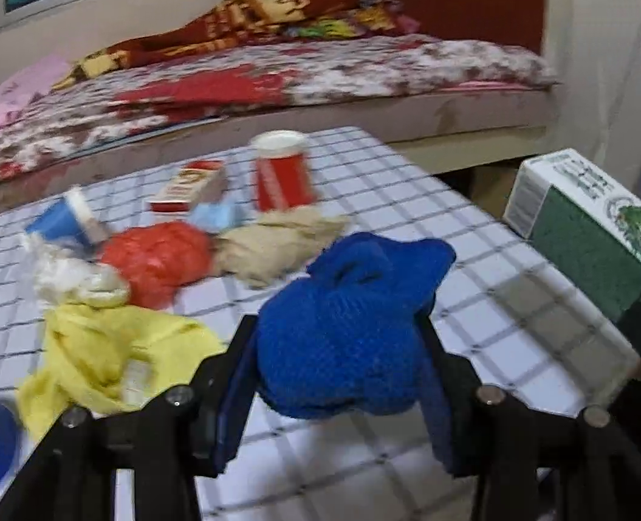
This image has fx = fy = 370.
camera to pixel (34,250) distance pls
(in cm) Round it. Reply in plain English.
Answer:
The camera is separated from pixel (34,250) by 23 centimeters.
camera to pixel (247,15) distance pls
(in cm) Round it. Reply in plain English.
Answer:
The camera is separated from pixel (247,15) by 124 centimeters.
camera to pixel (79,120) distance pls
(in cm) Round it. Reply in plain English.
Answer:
The camera is separated from pixel (79,120) by 49 centimeters.
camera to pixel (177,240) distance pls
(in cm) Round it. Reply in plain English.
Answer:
The camera is separated from pixel (177,240) by 29 centimeters.
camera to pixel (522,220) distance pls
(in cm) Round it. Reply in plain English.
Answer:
The camera is separated from pixel (522,220) by 16 centimeters.
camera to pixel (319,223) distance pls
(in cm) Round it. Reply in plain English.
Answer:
The camera is separated from pixel (319,223) by 31 centimeters.
